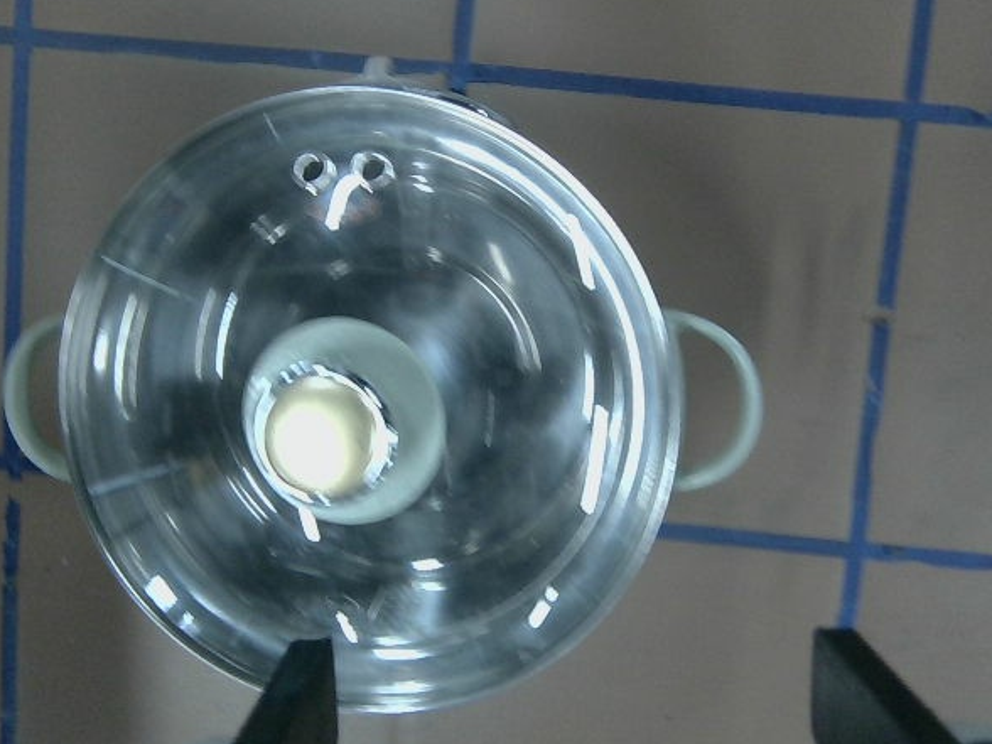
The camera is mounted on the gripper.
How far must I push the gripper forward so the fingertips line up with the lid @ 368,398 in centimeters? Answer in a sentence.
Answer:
Ignoring sideways offset, the lid @ 368,398 is ahead of the fingertips along the gripper's pointing direction by 9.3 centimeters.
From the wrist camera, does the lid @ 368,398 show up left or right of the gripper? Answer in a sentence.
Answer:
Relative to the end effector, the lid @ 368,398 falls on the left.
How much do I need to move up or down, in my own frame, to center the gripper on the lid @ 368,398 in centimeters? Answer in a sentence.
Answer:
In the eye-in-hand camera, the up/down gap between the gripper's aim and the lid @ 368,398 is 4.0 centimeters up.
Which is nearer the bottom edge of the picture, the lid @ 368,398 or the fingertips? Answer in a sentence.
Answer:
The fingertips are closer to the bottom edge than the lid @ 368,398.
